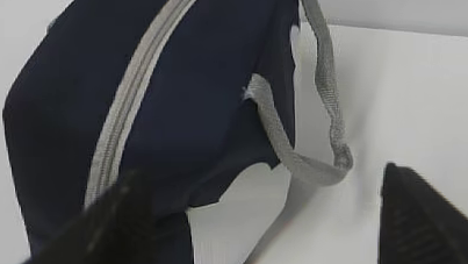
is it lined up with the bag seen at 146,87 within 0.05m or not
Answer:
No.
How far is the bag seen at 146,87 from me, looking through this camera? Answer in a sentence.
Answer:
The camera is 0.308m from the bag seen at 146,87.
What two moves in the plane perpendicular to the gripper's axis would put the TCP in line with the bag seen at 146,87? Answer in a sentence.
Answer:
To center the bag seen at 146,87 on the tool axis, the gripper moves 0.060m left and 0.053m down.
